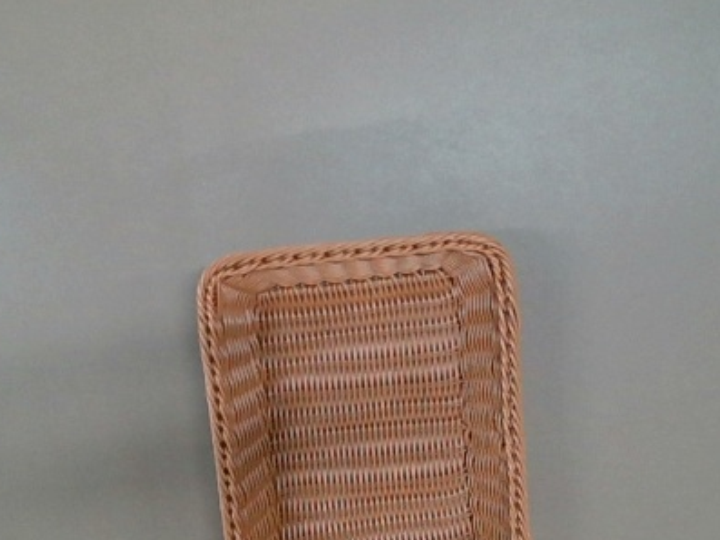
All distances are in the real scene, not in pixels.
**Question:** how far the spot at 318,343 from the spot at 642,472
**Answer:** 30.6 centimetres

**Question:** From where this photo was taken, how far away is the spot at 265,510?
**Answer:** 58.7 centimetres

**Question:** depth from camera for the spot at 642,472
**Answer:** 60.4 centimetres

